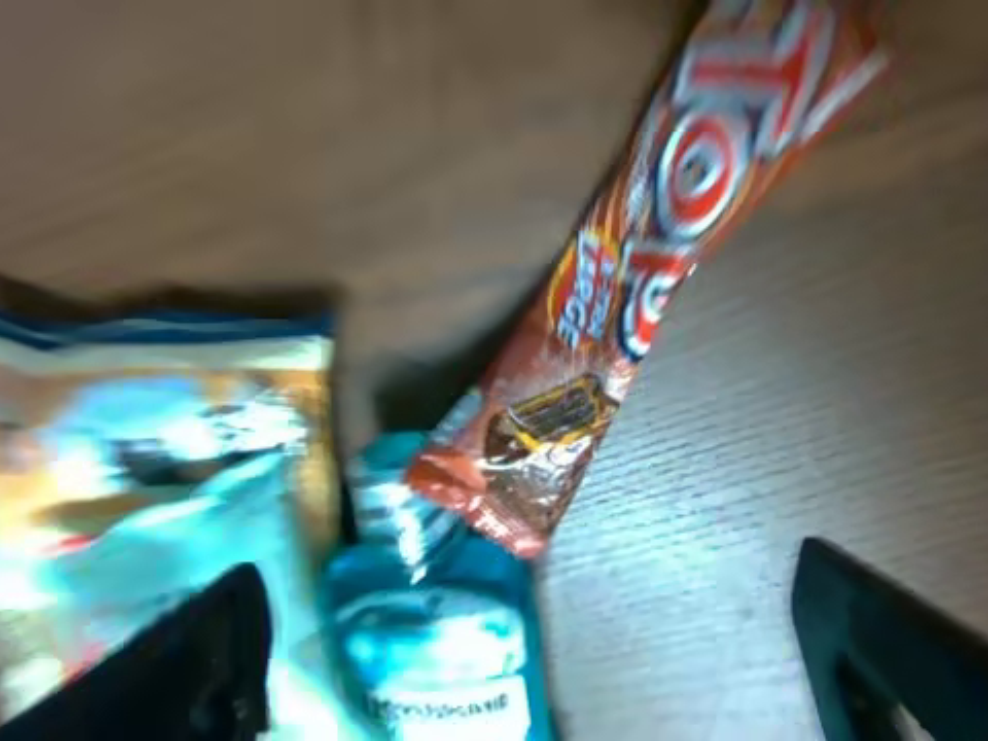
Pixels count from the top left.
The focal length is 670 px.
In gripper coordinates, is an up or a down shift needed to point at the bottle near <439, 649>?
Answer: Down
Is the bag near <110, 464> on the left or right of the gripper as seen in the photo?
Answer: Left
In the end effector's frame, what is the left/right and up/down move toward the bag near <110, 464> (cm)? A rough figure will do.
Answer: 12 cm to the left, then 4 cm down
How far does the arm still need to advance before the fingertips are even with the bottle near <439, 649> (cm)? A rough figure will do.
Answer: 8 cm
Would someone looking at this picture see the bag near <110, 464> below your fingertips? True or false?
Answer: False
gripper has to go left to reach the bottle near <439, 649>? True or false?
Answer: True
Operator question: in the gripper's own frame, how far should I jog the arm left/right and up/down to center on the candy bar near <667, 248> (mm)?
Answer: 40 mm to the right, then 27 mm up
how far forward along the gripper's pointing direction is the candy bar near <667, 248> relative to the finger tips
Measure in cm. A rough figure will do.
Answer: 10 cm
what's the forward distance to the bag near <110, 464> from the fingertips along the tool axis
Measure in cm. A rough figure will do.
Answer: 9 cm
